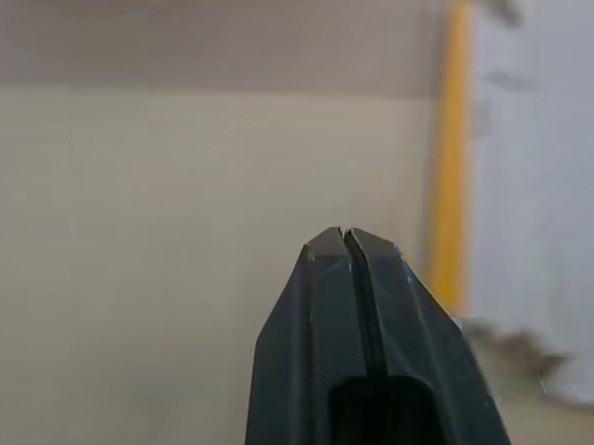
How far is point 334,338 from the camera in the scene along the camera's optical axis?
2.51 inches

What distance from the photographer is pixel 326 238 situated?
0.085 m

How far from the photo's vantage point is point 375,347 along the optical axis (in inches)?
2.48

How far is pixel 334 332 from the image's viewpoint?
0.065m

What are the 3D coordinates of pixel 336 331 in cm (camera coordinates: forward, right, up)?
(6.5, 0.5, -1.5)

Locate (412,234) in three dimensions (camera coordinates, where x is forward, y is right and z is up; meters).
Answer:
(0.120, 0.028, -0.003)

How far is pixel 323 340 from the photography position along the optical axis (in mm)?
64

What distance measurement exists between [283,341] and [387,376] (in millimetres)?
15

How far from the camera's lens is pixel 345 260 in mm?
76

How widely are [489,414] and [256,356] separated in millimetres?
31

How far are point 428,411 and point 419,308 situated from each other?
0.048 ft

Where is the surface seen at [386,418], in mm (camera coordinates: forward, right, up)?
(61, 11, -25)

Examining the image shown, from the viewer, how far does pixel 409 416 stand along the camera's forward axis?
0.198 ft

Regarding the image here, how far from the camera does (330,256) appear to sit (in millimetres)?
77

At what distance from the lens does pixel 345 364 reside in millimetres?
61
